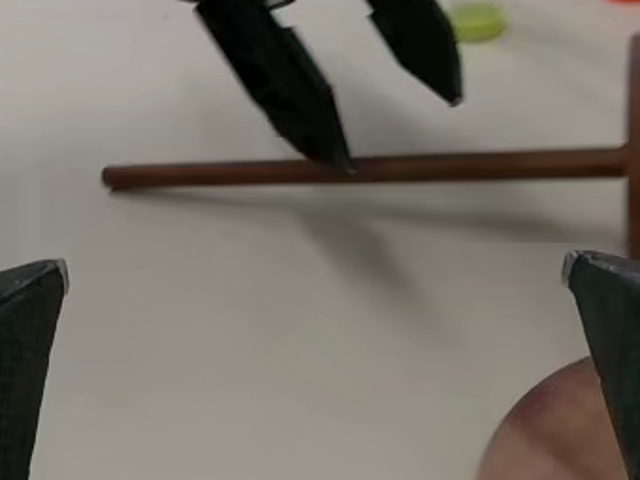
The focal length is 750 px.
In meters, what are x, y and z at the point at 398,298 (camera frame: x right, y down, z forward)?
(0.029, 0.022, 0.291)

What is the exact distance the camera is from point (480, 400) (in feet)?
0.832

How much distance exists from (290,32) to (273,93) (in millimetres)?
23

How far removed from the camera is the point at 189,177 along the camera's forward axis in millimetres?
340

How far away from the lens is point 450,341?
0.273 meters

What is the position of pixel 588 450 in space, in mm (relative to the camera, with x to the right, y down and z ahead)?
(78, 61, 227)

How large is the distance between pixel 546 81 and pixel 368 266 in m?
0.165

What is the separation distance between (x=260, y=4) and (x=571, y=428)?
0.172 meters

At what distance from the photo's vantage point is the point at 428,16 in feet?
0.947

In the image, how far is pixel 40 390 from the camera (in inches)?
3.56

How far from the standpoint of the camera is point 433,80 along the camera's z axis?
0.298 metres

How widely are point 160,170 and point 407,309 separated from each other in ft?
0.450

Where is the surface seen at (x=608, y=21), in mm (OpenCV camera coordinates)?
(166, -127, 442)

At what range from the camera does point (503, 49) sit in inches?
16.94

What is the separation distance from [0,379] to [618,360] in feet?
0.237

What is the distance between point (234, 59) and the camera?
27.7 cm

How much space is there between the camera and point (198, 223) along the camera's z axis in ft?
1.113
